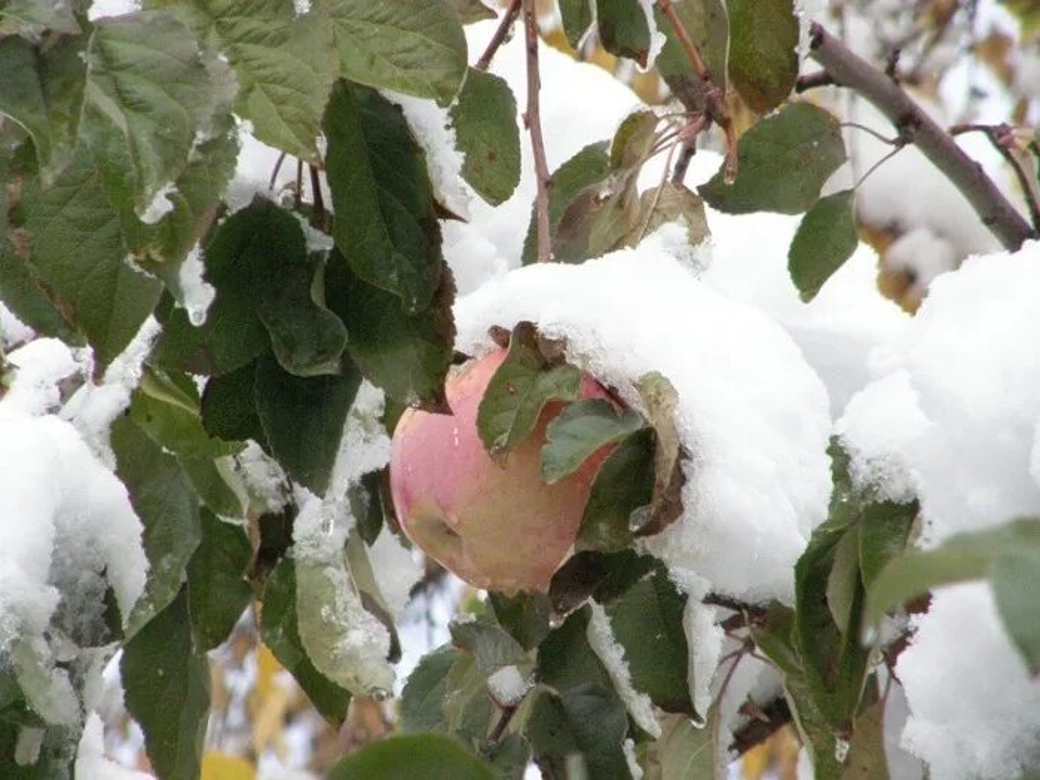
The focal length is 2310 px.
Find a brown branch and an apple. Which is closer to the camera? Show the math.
Brown branch: at (921, 137), depth ≈ 85.4 cm
Apple: at (486, 492), depth ≈ 63.9 cm
Depths: 63.9 < 85.4
Answer: apple
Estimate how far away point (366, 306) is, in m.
0.61
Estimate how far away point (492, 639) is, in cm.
67.5
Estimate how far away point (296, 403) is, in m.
0.62
